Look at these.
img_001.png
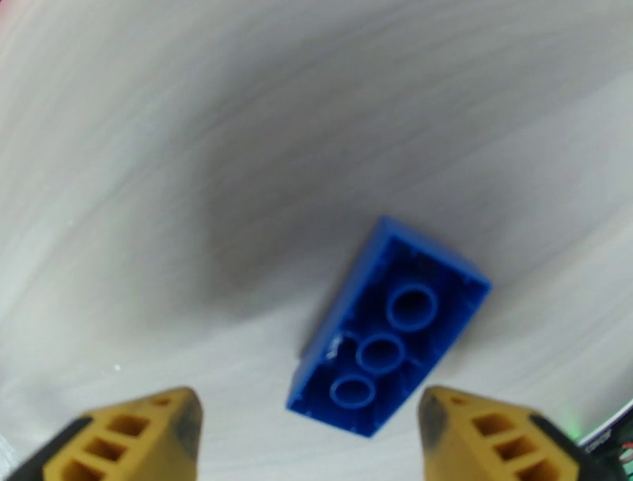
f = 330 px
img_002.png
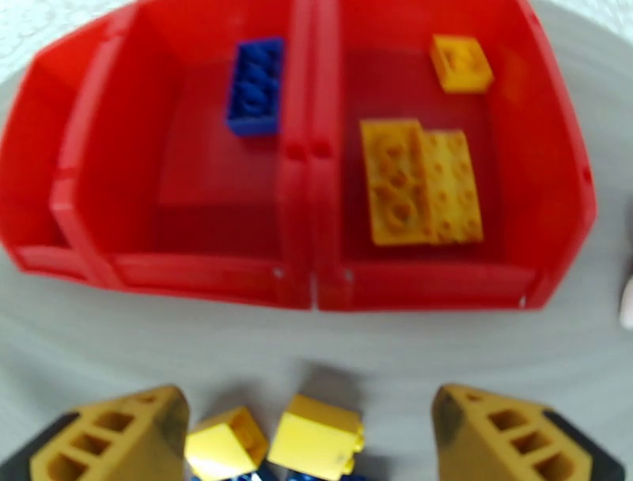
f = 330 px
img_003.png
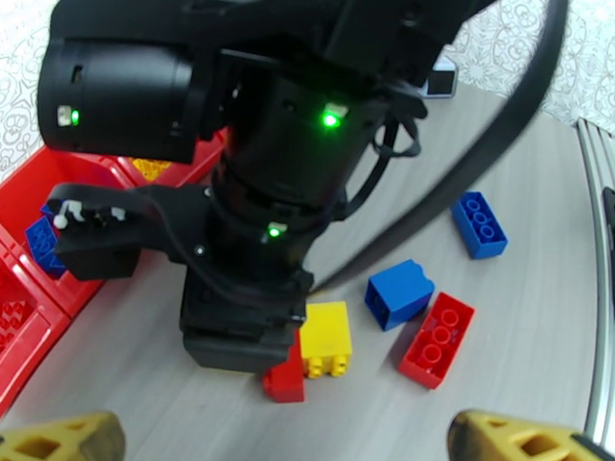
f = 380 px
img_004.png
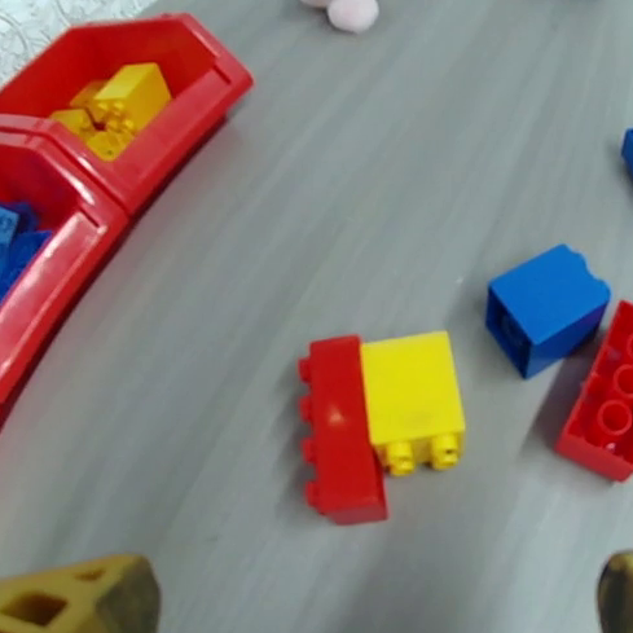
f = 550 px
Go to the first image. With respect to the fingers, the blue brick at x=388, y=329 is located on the right.
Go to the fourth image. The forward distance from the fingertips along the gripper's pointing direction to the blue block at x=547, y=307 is 118 mm.
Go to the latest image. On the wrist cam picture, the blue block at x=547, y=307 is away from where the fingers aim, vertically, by 3 mm up.
